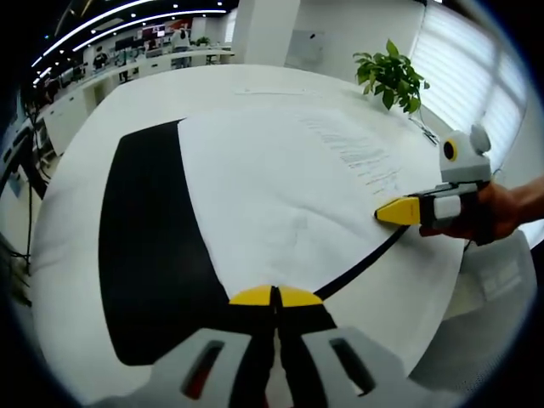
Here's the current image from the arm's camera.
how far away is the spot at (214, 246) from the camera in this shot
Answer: about 13.3 centimeters
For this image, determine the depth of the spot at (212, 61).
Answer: about 356.8 centimeters
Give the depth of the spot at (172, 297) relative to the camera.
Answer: about 10.3 centimeters
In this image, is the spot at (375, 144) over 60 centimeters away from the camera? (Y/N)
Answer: N
